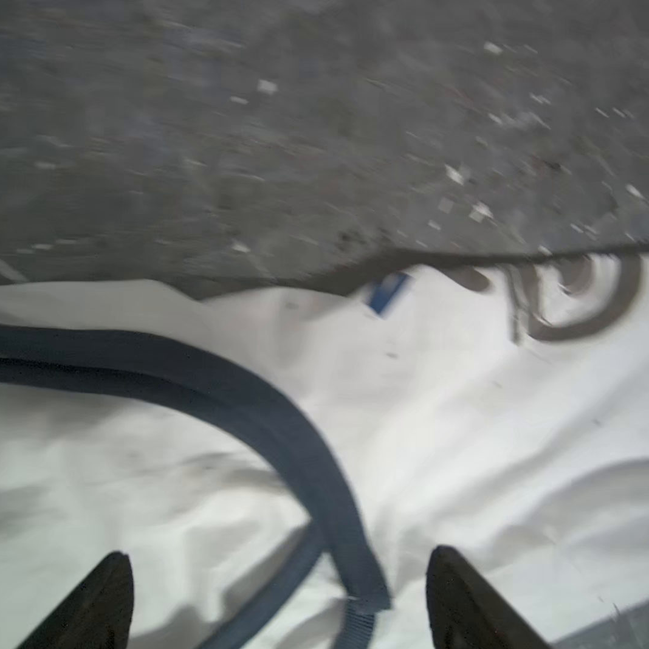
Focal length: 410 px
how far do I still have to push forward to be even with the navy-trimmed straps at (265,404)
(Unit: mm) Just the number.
109
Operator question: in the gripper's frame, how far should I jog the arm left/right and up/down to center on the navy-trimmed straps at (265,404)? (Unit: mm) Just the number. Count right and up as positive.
(-4, -24)
